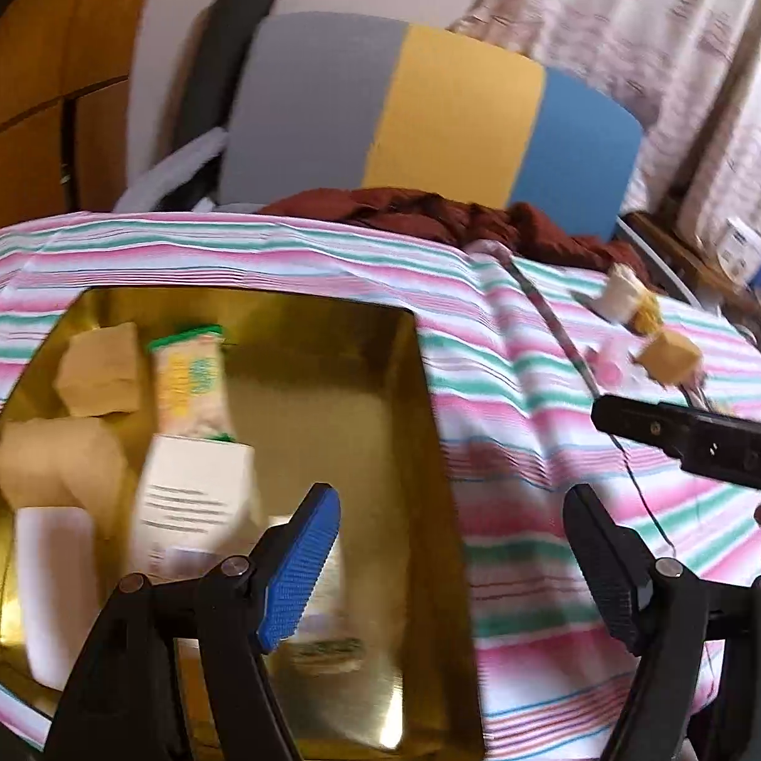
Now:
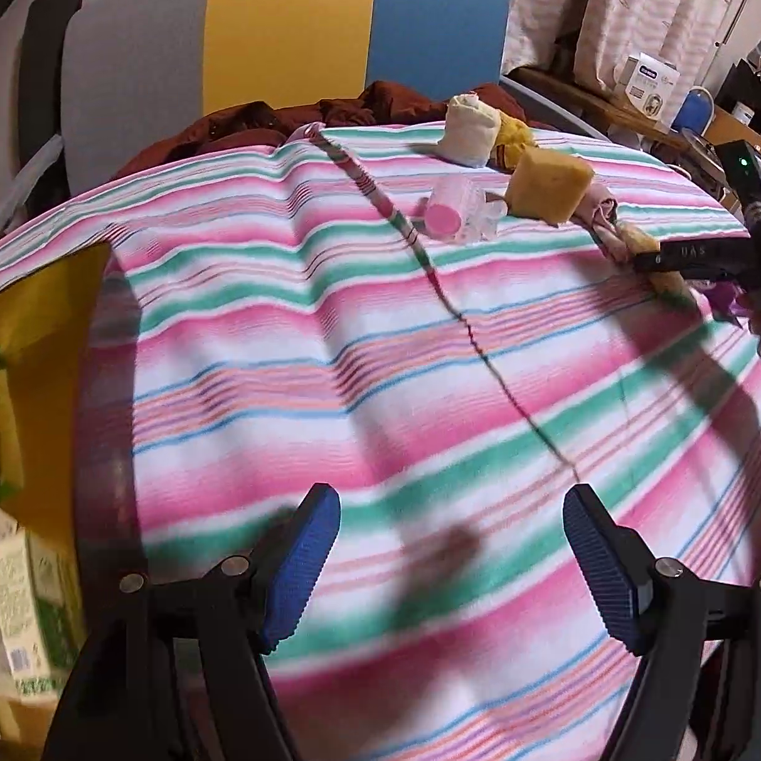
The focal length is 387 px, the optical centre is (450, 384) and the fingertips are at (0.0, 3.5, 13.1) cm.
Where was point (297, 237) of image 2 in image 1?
[509, 354]
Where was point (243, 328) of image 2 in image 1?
[493, 416]
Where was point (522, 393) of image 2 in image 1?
[649, 500]
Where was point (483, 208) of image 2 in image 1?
[630, 368]
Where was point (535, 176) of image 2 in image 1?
[664, 351]
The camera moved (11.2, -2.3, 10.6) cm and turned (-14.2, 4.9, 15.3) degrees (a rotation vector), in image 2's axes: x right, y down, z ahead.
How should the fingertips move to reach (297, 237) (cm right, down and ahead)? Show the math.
In image 1: (509, 354)
Lens distortion: too large to triangulate
Depth ~ 24.5 cm
Right of the camera ~ -10.9 cm
Down from the camera ~ -10.5 cm
Offset = (right, down, depth) - fingertips = (-10.9, -10.5, 24.5) - (0.0, 3.5, 13.1) = (-10.9, -14.0, 11.4) cm
Would closing now pinch that exact spot? no
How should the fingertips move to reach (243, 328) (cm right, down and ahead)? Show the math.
In image 1: (493, 416)
Lens distortion: too large to triangulate
Depth ~ 18.0 cm
Right of the camera ~ -10.8 cm
Down from the camera ~ -2.9 cm
Offset = (right, down, depth) - fingertips = (-10.8, -2.9, 18.0) - (0.0, 3.5, 13.1) = (-10.8, -6.4, 4.9) cm
Would closing now pinch that exact spot? no
